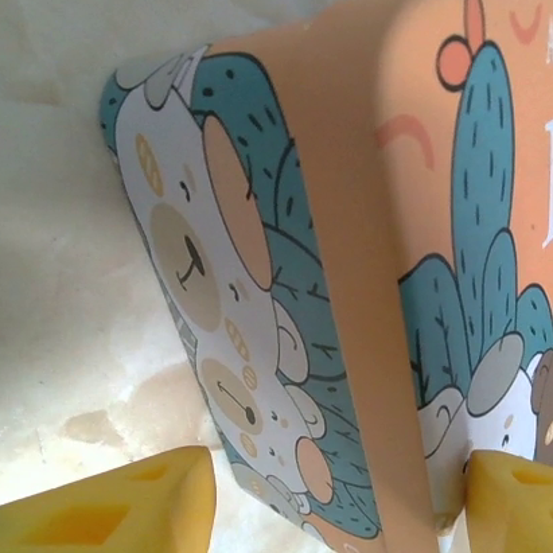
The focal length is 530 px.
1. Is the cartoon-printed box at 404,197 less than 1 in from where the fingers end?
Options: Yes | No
No
